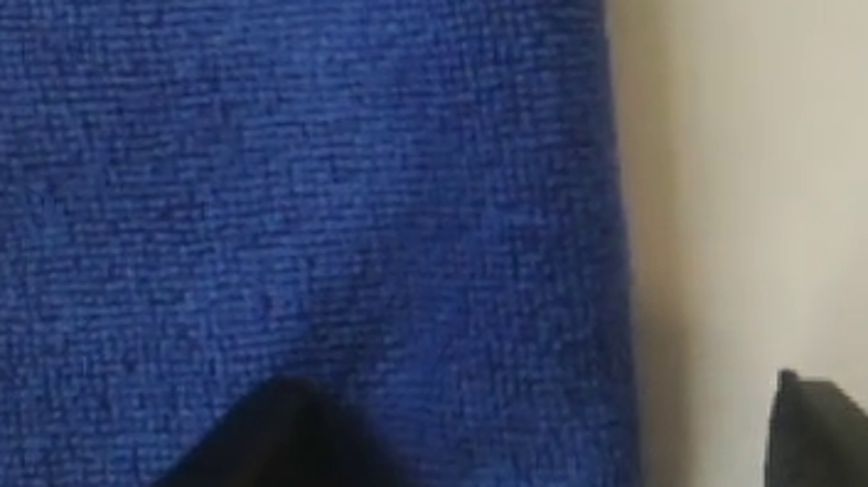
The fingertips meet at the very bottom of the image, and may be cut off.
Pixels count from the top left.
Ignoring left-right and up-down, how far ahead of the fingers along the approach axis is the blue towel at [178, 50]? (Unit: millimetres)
The blue towel at [178, 50]: 13 mm.
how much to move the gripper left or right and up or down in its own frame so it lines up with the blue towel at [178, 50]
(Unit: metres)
The sideways and vertical offset from the gripper's axis to the blue towel at [178, 50] is 0.036 m to the left and 0.039 m up.
